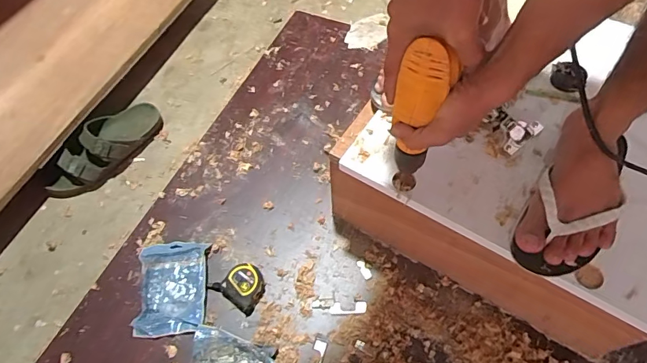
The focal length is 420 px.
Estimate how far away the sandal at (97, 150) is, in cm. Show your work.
Edge pixels: (147, 102), (54, 197)
Real size ~ 29.5 cm
Size in pixels = sqrt((147 - 54)**2 + (197 - 102)**2) = 133 px
Depth = focal length * real size / size in pixels = 420 * 29.5 / 133 = 93.2 cm
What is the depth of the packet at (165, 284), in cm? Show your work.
Edge pixels: (171, 242), (171, 335)
Real size ~ 17.1 cm
Size in pixels = 335 - 242 = 93 px
Depth = focal length * real size / size in pixels = 420 * 17.1 / 93 = 77.2 cm
